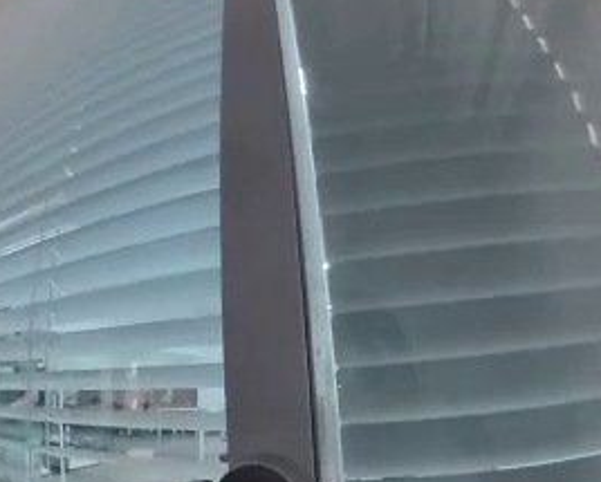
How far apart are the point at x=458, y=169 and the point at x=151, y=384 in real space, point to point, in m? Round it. 0.20 m.
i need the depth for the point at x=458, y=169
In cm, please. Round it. 17 cm.
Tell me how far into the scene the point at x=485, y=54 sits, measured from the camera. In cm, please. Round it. 19 cm.
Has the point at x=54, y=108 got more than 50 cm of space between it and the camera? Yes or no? No.
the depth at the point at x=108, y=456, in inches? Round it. 6 in.
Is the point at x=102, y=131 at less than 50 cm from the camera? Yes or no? Yes.
